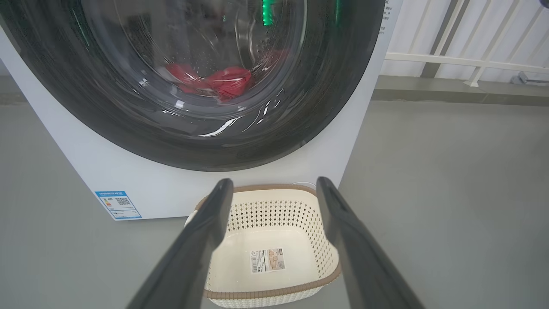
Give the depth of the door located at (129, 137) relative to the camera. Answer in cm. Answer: 35.0 centimeters
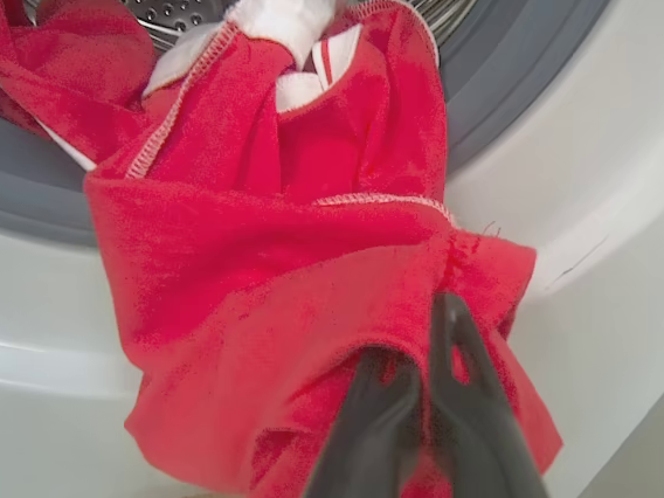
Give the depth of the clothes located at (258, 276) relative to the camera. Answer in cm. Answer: 18.6 centimeters
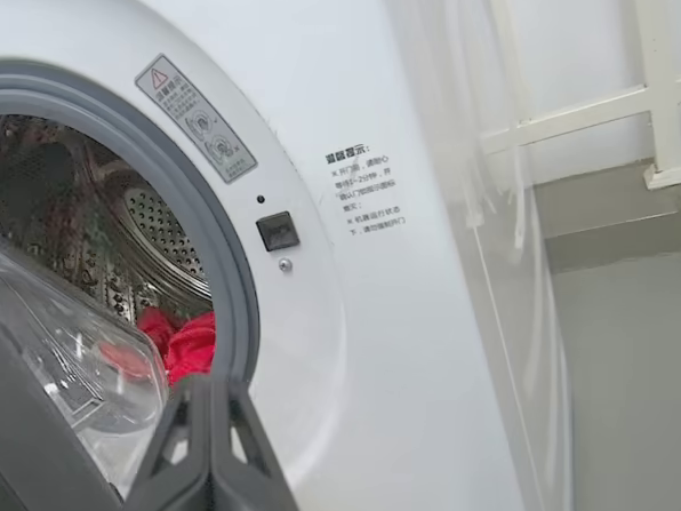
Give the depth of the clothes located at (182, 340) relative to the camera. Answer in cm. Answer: 49.8 centimeters
